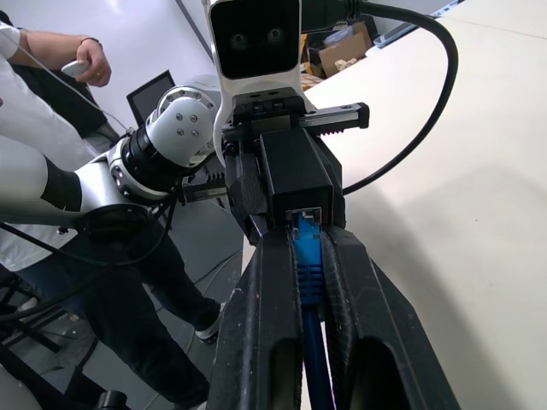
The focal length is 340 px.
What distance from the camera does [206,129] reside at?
271 mm

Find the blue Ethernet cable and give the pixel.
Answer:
[307, 257]

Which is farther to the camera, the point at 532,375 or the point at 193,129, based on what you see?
the point at 193,129

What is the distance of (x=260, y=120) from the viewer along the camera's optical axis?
0.156 m

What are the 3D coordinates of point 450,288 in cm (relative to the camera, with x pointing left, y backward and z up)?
(-11.8, -21.7, -5.4)

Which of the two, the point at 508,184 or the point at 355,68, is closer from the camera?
the point at 508,184

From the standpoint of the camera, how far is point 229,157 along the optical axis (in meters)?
0.154

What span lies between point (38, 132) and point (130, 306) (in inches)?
17.63

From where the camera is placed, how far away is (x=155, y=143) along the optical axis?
0.276 metres

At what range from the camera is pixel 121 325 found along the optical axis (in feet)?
2.650

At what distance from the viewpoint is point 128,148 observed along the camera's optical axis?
0.290 m

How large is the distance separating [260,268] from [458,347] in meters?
0.176

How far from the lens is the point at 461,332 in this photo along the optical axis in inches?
7.68

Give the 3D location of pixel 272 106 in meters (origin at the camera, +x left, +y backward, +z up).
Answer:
(-0.001, -0.161, 0.047)

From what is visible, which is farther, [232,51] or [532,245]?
[532,245]

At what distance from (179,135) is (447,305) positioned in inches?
8.98

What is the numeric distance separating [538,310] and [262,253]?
19.1 centimetres

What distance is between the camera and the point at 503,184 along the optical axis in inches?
10.05
